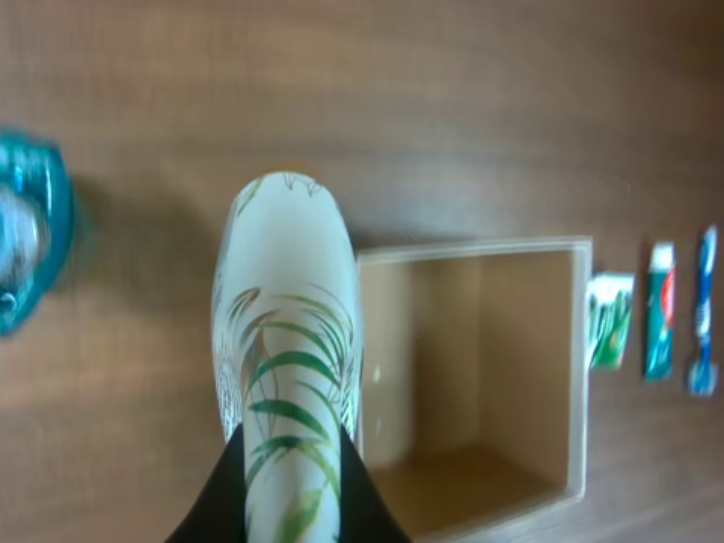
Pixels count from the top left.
1. Gripper needs to go left or right to reach the container at x=474, y=362?
A: right
B: left
A
2. Would the hand remain short of the container at x=474, y=362 following a 7.4 in forward move along its axis?
A: Yes
B: No
A
